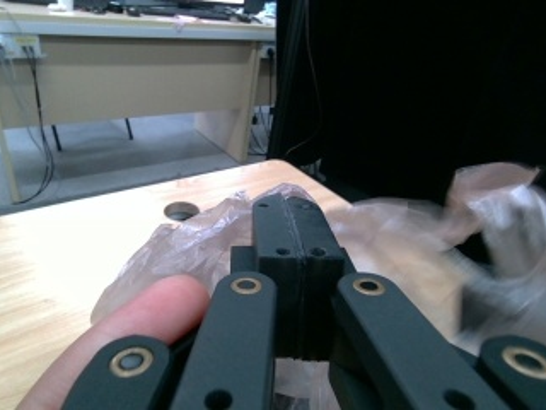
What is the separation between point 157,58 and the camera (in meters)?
1.576

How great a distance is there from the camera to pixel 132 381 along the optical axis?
0.051 m

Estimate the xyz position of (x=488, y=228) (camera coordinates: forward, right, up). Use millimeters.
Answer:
(130, 73, -8)

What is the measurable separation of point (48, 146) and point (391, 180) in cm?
179.4

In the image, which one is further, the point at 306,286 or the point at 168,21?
the point at 168,21

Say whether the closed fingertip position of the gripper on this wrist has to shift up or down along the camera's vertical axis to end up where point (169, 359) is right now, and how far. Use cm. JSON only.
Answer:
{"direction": "down", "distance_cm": 1.6}

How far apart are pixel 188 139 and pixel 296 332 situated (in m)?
2.420

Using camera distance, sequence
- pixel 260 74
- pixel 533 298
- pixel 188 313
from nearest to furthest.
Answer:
pixel 188 313 → pixel 533 298 → pixel 260 74

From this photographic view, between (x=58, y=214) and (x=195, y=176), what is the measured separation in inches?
8.42

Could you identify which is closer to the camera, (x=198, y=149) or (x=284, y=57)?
(x=284, y=57)

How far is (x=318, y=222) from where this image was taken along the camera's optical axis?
105 mm

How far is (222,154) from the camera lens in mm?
2277

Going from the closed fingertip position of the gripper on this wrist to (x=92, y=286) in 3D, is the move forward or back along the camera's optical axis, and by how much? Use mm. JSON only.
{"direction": "forward", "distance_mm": 260}

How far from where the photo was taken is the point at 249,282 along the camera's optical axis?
0.074m

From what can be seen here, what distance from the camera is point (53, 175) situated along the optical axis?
5.806 feet

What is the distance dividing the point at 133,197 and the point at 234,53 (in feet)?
4.766

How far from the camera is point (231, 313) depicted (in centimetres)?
6.4

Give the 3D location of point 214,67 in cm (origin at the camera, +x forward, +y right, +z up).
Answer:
(176.5, -28.4, 66.1)

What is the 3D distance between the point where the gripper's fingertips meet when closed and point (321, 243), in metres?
0.026

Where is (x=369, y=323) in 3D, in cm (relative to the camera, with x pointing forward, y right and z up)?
(6.4, 1.6, -2.0)

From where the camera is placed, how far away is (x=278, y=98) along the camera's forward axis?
1.511m

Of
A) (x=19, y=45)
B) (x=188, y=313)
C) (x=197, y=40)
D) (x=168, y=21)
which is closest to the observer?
(x=188, y=313)

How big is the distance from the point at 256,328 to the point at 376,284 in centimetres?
2.9

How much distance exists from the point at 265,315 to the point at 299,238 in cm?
3.2

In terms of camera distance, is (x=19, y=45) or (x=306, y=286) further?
(x=19, y=45)

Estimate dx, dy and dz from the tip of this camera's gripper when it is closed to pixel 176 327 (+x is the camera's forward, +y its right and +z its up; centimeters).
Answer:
(-4.2, -2.2, -1.7)

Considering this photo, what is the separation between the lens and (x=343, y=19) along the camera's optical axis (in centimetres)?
135.4
